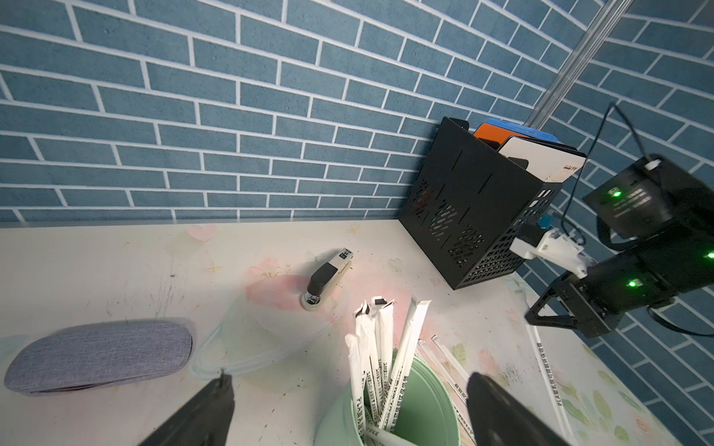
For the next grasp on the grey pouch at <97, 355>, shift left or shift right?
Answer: left
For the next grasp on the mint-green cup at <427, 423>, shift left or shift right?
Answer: right
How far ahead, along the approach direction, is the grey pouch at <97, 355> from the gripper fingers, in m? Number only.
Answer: 0.139
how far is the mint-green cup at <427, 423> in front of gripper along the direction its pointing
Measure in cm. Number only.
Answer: 7.7
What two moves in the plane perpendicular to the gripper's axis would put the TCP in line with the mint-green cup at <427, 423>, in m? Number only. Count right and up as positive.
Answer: [0.076, -0.169]
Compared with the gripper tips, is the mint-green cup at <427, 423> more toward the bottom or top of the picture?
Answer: bottom
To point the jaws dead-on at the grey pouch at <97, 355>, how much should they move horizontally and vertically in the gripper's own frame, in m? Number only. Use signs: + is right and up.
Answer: [-0.290, -0.154]
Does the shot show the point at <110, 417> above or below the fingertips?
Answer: below
